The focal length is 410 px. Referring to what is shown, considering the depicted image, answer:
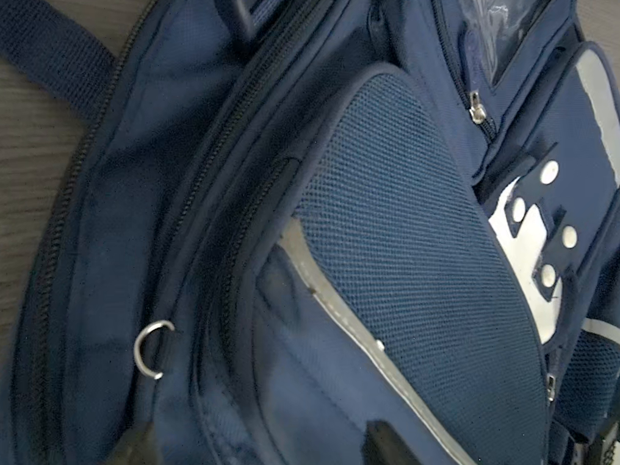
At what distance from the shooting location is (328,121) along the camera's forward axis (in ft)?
0.458

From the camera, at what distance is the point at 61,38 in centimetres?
13.1

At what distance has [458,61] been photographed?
20.9 cm

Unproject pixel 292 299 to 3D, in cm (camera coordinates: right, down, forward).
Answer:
(-0.6, 1.9, 12.9)

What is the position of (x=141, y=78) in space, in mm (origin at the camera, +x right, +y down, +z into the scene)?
(-54, -46, 124)

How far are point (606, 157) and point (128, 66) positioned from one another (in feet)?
1.166

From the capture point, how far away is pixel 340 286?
0.147 m

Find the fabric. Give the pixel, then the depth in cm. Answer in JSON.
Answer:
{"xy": [354, 245], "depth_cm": 15.1}

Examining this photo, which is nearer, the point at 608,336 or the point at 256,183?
the point at 256,183

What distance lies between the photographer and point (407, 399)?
17.2 centimetres

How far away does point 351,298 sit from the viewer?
0.151 m

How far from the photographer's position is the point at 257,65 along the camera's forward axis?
139 millimetres

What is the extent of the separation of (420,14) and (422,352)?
0.133 m

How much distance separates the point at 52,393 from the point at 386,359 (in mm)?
116

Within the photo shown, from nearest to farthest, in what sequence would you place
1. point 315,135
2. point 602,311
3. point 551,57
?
point 315,135, point 551,57, point 602,311

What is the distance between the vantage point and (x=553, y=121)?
0.284 m

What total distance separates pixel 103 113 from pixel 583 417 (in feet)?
1.412

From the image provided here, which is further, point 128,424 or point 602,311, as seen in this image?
point 602,311
